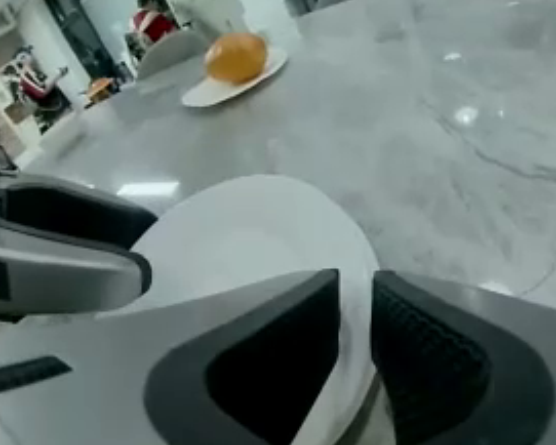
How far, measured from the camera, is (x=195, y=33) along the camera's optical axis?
2.188 feet

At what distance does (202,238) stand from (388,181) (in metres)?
0.108

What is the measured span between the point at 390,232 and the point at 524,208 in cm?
6.7

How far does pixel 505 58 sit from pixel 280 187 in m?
0.214

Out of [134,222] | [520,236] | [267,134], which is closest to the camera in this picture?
[520,236]

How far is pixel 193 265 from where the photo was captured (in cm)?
17.1

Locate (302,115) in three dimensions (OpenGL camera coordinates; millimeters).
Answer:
(20, 93, -263)

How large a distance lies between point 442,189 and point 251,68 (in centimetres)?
30.0

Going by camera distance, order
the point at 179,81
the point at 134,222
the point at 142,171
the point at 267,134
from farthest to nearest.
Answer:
1. the point at 179,81
2. the point at 142,171
3. the point at 267,134
4. the point at 134,222

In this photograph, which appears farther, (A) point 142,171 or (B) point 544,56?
(A) point 142,171

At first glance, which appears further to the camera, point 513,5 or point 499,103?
point 513,5

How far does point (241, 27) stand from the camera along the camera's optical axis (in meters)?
2.770

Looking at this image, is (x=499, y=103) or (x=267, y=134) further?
(x=267, y=134)

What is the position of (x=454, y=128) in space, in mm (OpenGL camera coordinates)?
(112, 55, -169)

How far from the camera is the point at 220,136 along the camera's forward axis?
310 mm

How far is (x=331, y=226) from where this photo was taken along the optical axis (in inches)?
5.34

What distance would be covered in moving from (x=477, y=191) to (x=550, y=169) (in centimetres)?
4.2

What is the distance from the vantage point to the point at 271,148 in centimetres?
25.2

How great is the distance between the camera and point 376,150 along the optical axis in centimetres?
19.3

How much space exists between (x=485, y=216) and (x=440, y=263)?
33 millimetres

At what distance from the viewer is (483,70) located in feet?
0.610

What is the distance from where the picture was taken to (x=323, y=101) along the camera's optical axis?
0.263 m

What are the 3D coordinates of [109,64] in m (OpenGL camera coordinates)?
(-2.864, 2.329, -4.483)
